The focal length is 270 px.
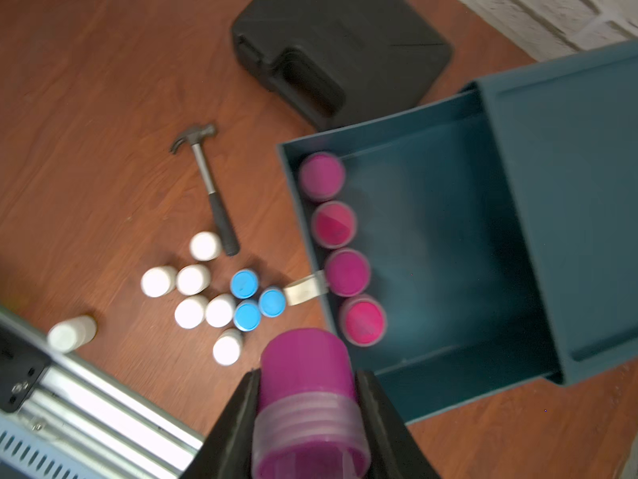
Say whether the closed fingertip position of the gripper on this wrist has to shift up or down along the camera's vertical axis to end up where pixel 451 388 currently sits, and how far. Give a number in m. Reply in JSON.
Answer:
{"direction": "down", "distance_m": 0.050}

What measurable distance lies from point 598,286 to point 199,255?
1.197 ft

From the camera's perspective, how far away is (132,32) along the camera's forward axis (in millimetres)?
358

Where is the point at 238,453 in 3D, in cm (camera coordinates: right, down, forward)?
(-1.8, 4.5, 6.1)

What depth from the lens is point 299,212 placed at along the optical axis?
0.196 m

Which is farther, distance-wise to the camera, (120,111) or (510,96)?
(120,111)

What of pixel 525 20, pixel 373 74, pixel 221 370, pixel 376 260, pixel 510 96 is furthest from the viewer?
pixel 525 20

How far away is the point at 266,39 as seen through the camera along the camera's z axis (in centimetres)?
31.5

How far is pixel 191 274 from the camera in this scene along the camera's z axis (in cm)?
32.6

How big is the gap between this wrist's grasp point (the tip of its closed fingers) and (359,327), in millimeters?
110

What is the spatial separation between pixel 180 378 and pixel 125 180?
253mm

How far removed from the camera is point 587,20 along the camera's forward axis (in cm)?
38.0

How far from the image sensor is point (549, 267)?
0.177 metres

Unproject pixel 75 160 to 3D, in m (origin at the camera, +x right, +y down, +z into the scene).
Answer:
(-0.318, -0.096, 0.341)

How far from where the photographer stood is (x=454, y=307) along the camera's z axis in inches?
9.40

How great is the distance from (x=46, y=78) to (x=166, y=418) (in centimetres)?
44.3

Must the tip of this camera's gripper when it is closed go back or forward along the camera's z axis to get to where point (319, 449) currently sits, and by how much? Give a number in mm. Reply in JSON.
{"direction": "back", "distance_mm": 30}

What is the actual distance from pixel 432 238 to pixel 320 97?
246 millimetres

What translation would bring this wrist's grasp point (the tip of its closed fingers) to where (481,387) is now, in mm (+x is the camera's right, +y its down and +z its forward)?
(113, 45, 91)

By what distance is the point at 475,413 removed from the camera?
0.401m

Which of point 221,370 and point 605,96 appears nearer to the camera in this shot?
point 605,96

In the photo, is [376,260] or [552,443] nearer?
[376,260]

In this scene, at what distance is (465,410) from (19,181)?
2.202 ft

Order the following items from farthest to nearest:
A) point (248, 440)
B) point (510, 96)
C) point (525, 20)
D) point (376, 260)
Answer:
point (525, 20), point (376, 260), point (510, 96), point (248, 440)

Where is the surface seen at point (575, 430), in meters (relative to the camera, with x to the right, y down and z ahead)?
(0.394, 0.273, 0.423)

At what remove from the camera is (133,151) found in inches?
13.82

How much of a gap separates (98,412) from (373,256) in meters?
0.389
